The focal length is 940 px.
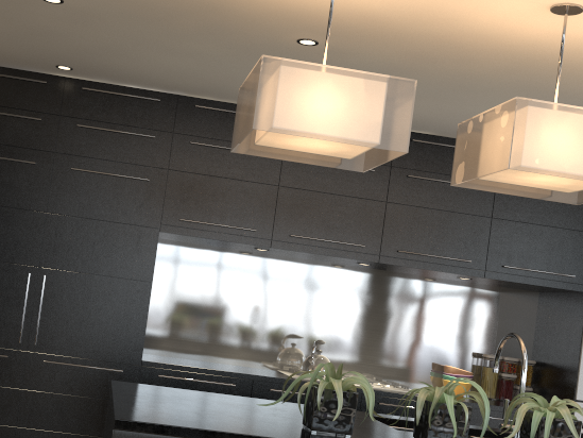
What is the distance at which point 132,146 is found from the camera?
5870mm

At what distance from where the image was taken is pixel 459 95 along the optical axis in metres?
5.20

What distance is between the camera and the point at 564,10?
3719 mm

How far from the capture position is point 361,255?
612 centimetres

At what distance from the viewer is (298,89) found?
3.21 m

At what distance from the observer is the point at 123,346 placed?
5.77 metres

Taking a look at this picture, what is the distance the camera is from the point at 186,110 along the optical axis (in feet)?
19.5

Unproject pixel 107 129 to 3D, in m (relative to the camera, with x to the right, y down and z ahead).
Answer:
(-1.15, -0.56, 5.83)

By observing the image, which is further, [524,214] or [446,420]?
[524,214]

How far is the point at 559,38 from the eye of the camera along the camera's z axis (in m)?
4.09

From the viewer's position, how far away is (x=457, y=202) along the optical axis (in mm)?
6271

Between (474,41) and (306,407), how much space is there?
6.34 ft

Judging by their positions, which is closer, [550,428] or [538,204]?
[550,428]

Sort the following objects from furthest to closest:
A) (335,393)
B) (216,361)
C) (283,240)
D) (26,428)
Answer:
(216,361), (283,240), (26,428), (335,393)

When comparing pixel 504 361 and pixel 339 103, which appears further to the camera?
pixel 504 361

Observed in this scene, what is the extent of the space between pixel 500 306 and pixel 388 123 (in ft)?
13.3

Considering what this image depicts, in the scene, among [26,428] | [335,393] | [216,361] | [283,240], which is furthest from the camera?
[216,361]

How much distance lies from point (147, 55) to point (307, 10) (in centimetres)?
135

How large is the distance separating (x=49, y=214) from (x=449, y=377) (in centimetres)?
302

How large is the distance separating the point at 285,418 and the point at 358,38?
1.88 m

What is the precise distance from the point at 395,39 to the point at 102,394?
2.86m

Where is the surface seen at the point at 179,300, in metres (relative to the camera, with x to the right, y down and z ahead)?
(-0.78, 0.57, 6.55)

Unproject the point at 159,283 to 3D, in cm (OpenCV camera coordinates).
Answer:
(-92, 45, 652)
